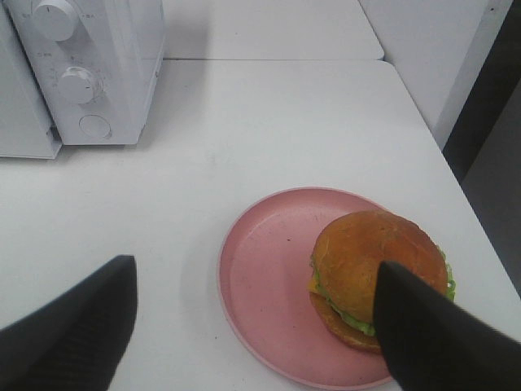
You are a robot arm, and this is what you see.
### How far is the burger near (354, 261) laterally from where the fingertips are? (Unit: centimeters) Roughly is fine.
Roughly 7 centimeters to the right.

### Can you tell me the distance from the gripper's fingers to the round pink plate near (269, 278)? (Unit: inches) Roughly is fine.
About 11 inches.

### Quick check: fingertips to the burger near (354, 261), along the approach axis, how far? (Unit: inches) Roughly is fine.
Still 6 inches.

